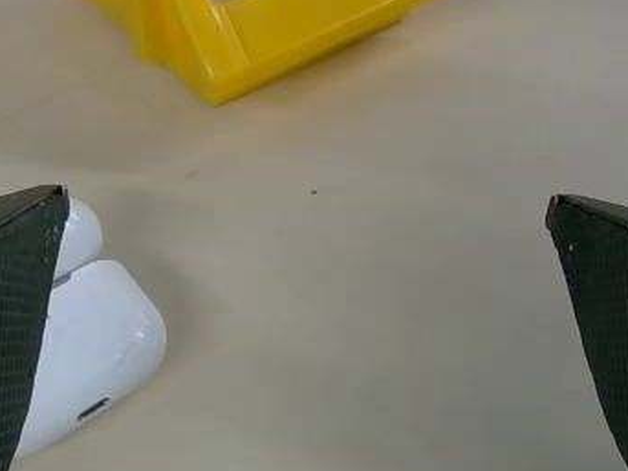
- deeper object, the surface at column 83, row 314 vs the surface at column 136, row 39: the surface at column 136, row 39
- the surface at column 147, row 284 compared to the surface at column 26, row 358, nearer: the surface at column 26, row 358
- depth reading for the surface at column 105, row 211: 22.1 centimeters
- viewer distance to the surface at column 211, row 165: 23.8 centimeters
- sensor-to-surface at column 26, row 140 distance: 24.7 centimeters
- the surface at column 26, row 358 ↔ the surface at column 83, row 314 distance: 8.7 centimeters
